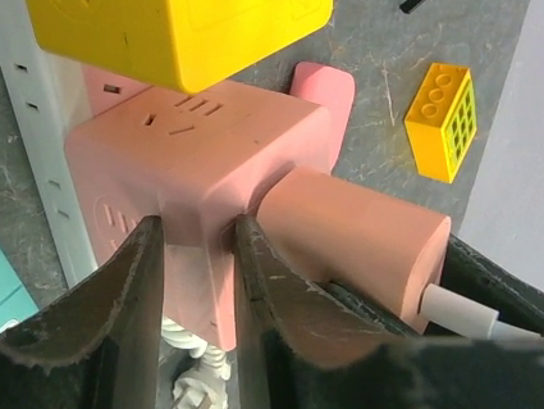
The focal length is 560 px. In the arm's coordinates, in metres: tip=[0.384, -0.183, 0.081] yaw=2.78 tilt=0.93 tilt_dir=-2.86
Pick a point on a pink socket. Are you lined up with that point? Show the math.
Pink socket: at (201, 151)
Going straight down, the gripper lands at: (121, 196)
Offset right in the image: about 0.007 m
Offset up in the image: about 0.019 m
Image right, in the arm's axes = (cos(yaw), sin(yaw)) = (cos(2.78), sin(2.78)) = (-0.935, 0.354)
Image up, in the arm's axes = (-sin(yaw), cos(yaw)) = (-0.354, -0.935)
Move = offset right * image right + offset up * image up = 0.007 * (-0.935, 0.354) + 0.019 * (-0.354, -0.935) = (-0.013, -0.015) m
Goal = tip + move = (0.384, -0.183) + (-0.013, -0.015) = (0.371, -0.198) m
Length of the move = sqrt((-0.013)^2 + (-0.015)^2) = 0.01985 m
Lined up (within 0.02 m)? 0.01985 < 0.02, so yes
